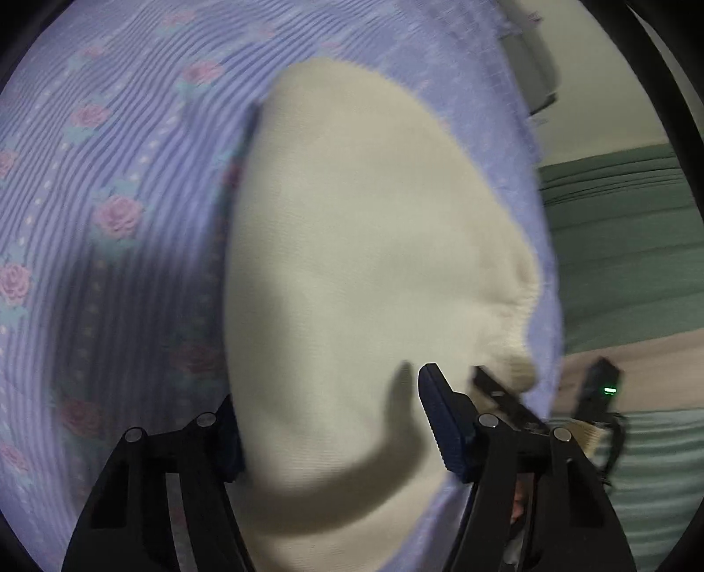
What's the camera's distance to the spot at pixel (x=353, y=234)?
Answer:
Its depth is about 10.3 centimeters.
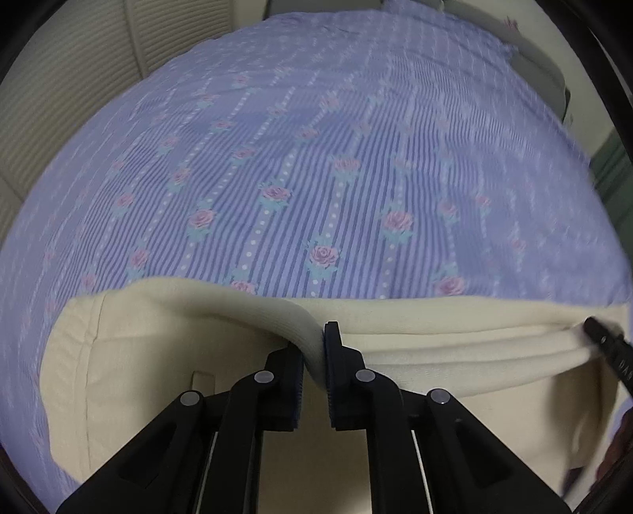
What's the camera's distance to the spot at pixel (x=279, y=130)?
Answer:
Its depth is about 23.6 centimeters.
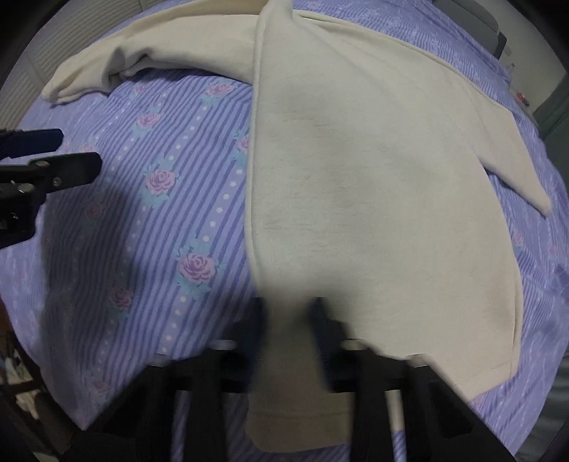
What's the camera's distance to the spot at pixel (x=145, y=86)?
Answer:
Its depth is about 13.9 centimeters.
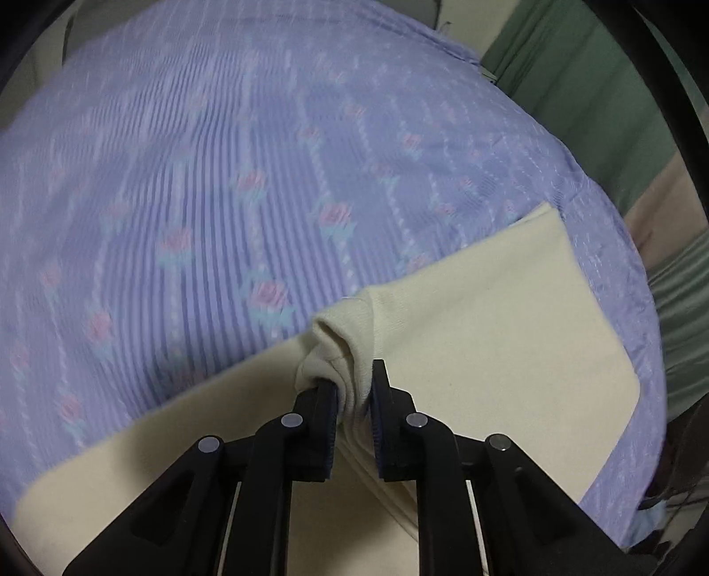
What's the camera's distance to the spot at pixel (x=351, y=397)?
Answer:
Its depth is about 9.7 centimeters.
